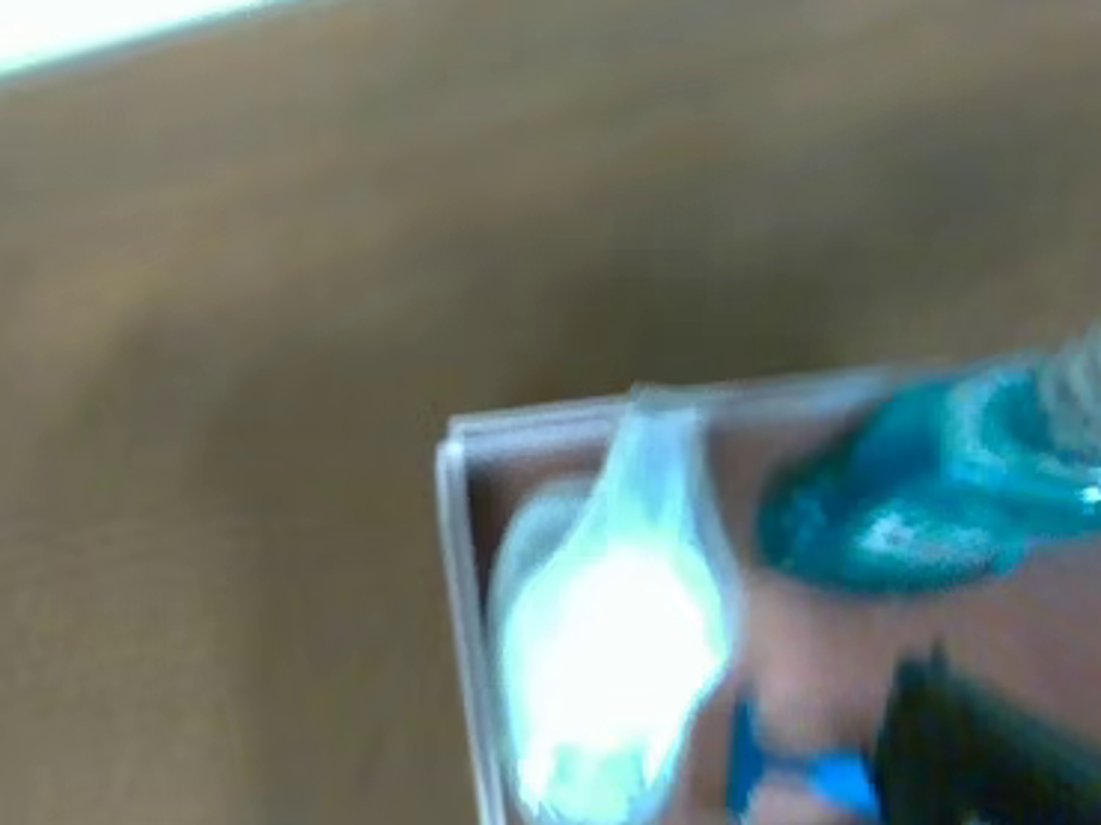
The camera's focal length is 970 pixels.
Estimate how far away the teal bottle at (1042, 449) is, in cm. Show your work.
Real size ~ 4.2 cm
Opposite edges: (1006, 363), (1078, 536)
Size in the image = sqrt((1078 - 1006)**2 + (536 - 363)**2) = 187 px
Depth = focal length * real size / size in the image = 970 * 4.2 / 187 = 21.8 cm
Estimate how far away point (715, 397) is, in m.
0.365
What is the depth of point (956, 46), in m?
0.424
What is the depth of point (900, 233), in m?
0.389
